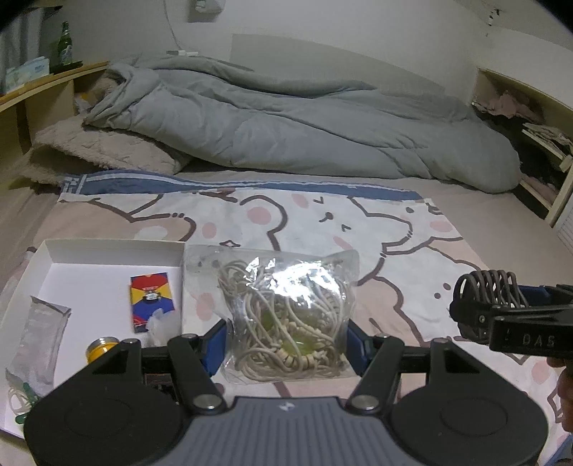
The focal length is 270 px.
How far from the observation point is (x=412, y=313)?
0.405 meters

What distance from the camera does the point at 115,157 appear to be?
0.499m

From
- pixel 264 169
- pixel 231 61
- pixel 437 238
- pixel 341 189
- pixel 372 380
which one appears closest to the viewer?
pixel 372 380

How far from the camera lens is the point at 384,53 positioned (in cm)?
95.1

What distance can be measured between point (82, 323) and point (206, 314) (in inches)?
7.46

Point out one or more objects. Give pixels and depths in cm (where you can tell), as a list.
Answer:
- colourful card packet (150, 301): 33.2 cm
- yellow tin (102, 348)
- clear packet (39, 333)
- pillow (104, 151): 48.3 cm
- white box (107, 251): 36.7 cm
- grey duvet (287, 133): 70.4 cm

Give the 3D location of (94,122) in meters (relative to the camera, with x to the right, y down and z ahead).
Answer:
(-0.465, -0.336, 0.456)

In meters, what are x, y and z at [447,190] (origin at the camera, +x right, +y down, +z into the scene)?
(0.604, -0.267, 0.846)

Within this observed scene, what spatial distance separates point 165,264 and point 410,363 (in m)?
0.403

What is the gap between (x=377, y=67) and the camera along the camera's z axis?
0.988m

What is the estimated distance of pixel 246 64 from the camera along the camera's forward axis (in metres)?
0.924

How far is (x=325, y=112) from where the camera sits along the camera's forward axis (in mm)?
760

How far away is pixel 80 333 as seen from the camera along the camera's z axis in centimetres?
27.8

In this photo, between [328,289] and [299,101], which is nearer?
[328,289]

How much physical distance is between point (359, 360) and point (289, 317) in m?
0.042

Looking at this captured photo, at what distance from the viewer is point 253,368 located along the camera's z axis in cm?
13.1

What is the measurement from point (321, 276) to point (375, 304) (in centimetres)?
29.8

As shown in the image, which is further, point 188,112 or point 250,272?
point 188,112
